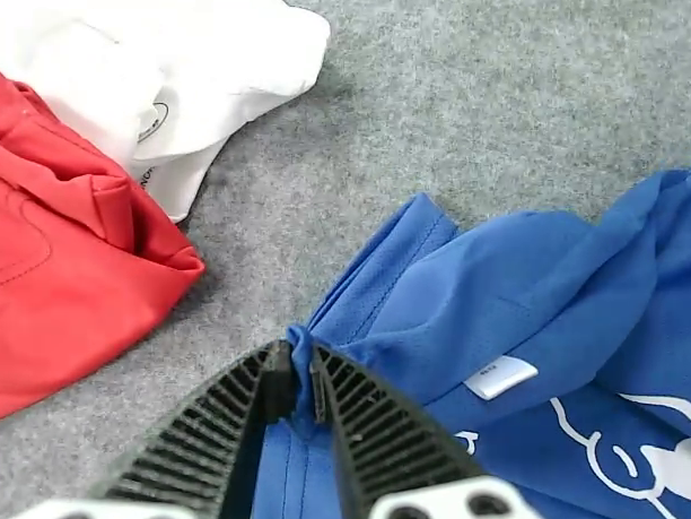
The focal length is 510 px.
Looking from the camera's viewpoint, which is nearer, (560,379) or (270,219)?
(560,379)

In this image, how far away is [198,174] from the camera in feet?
0.738

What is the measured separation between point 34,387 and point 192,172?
11.1 centimetres

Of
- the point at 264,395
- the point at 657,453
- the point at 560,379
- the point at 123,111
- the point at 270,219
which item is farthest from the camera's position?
the point at 270,219

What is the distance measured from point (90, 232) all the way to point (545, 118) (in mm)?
187

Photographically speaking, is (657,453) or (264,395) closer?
(264,395)

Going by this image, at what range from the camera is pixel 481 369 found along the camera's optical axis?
153mm

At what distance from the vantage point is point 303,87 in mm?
198

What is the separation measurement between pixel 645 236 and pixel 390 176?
0.320 ft

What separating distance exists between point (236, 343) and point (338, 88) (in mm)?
121

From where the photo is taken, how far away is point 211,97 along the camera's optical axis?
215 millimetres

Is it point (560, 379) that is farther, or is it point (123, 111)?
point (123, 111)

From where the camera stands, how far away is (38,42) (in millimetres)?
204

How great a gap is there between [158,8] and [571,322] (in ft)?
0.704

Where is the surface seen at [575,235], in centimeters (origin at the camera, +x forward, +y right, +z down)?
(16.5, 7.2, -0.7)

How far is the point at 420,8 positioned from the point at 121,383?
0.694ft

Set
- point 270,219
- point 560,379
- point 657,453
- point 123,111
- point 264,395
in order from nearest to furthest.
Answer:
point 264,395
point 560,379
point 657,453
point 123,111
point 270,219

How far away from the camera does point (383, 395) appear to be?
3.98 inches

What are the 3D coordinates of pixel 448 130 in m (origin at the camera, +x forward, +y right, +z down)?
(0.224, 0.045, -0.056)

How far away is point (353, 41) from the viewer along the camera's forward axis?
0.768 feet

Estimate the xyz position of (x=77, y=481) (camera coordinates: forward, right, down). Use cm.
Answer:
(21.3, -11.3, 9.3)

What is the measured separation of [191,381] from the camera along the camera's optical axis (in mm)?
216

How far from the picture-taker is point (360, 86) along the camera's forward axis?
0.230 meters
